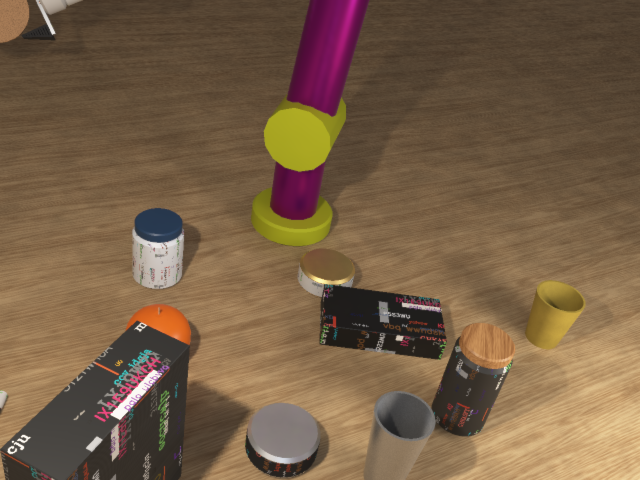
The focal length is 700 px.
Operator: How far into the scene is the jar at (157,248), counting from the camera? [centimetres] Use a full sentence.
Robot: In this image, the depth of the jar at (157,248) is roughly 95.6 cm.
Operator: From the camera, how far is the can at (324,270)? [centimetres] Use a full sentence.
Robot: The depth of the can at (324,270) is 104.6 cm.
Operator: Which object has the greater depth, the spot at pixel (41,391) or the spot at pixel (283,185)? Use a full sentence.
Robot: Given the spot at pixel (41,391) and the spot at pixel (283,185), the farther one from the lens is the spot at pixel (283,185).
